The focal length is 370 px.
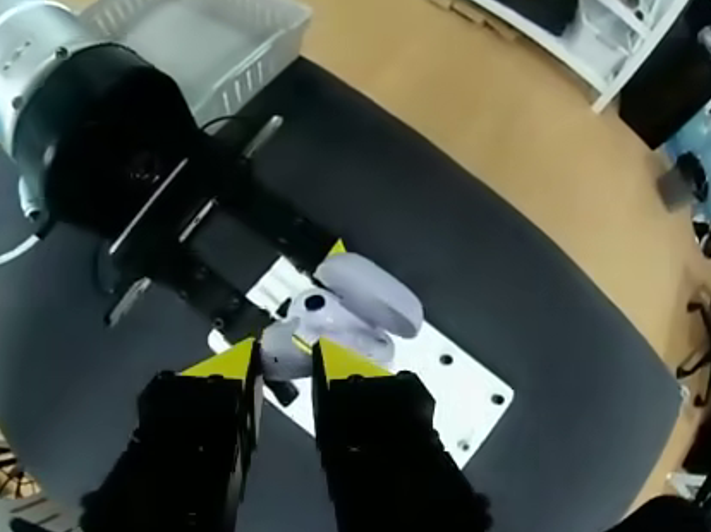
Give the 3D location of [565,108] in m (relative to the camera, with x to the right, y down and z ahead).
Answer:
(1.064, -0.704, 1.444)

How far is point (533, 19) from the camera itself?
1346 millimetres

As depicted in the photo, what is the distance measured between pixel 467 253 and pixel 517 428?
0.706ft

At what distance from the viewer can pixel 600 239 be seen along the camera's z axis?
1.307 meters

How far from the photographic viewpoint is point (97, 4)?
1.080 ft

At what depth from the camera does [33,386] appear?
0.955 ft

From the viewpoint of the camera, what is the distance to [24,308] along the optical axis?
1.009ft

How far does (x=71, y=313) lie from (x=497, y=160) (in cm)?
141.9

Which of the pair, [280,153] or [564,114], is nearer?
[280,153]

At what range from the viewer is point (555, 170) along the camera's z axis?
53.24 inches

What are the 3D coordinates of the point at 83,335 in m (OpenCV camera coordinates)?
(-0.295, 0.091, 0.318)

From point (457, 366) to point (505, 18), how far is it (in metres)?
1.800

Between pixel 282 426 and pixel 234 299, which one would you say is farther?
pixel 282 426

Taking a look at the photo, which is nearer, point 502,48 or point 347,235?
point 347,235

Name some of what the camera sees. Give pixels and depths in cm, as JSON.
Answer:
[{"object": "case", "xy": [363, 296], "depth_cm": 14.1}]

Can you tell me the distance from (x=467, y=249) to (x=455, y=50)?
1.454 metres

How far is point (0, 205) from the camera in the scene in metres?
0.320

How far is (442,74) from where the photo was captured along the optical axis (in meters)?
1.385
